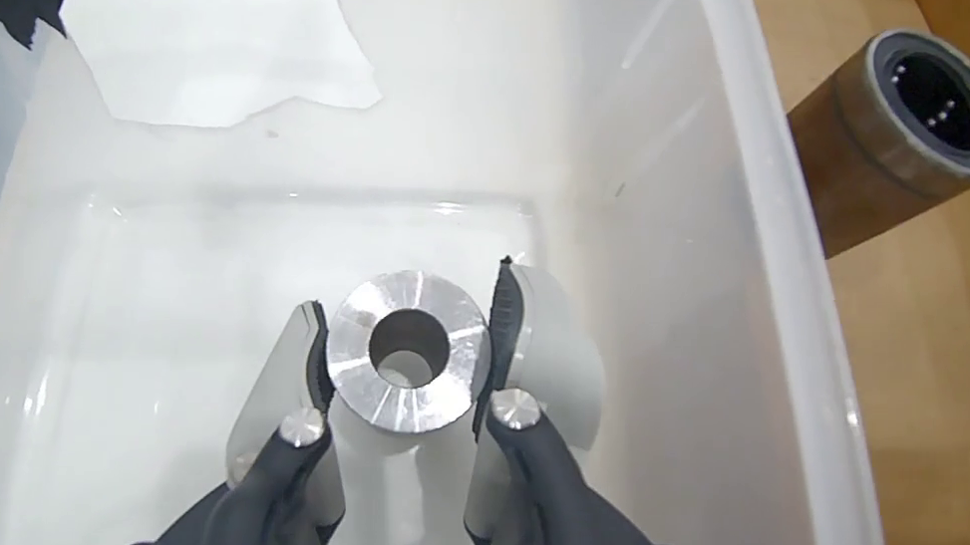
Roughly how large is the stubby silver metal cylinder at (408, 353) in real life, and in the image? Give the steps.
Physical size ~ 3.7 cm
Edge pixels: (408, 271), (408, 433)
Apparent size = 433 - 271 = 162 px
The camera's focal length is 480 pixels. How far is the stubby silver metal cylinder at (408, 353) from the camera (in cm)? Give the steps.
Distance from the camera = focal length * physical size / apparent size = 480 * 3.7 / 162 = 11.0 cm
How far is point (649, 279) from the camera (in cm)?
10.9
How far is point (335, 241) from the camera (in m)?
0.176
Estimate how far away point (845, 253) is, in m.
0.181
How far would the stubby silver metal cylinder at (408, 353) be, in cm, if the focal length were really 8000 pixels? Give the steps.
Distance from the camera = focal length * physical size / apparent size = 8000 * 3.7 / 162 = 182.7 cm
